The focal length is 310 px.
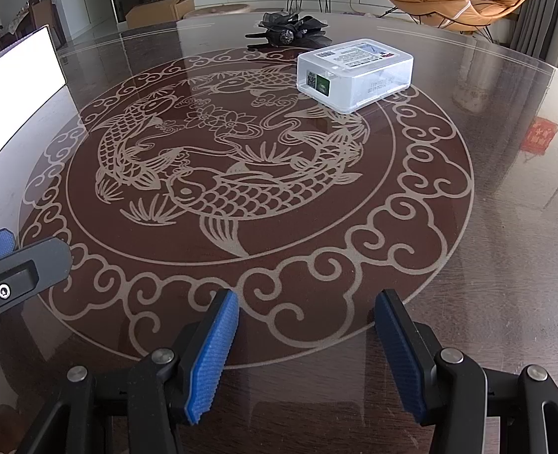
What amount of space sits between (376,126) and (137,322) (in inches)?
7.64

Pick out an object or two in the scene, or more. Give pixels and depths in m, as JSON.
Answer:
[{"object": "translucent white plastic box", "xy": [355, 73], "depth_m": 0.189}, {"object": "table", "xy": [521, 225], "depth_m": 0.141}]

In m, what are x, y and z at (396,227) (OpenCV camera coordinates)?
(0.060, 0.000, 0.148)

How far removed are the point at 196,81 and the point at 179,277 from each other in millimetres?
210

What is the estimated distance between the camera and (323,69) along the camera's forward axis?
197mm

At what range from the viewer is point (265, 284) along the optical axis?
0.443ft

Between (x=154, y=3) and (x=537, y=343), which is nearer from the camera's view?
(x=537, y=343)

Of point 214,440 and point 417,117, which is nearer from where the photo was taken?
point 214,440

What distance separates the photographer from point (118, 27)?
2.616 m

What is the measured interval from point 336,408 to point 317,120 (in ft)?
0.598

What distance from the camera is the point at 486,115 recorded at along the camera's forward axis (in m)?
0.212

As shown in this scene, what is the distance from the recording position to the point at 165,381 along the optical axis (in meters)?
0.070

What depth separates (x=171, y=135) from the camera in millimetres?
211

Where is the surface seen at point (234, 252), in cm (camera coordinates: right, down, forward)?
(-2.1, 1.3, 14.6)

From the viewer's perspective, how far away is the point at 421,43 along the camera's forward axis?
0.321 metres

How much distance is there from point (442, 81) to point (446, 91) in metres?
0.023

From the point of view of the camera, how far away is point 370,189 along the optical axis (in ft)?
0.542

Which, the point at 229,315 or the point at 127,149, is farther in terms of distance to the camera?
the point at 127,149
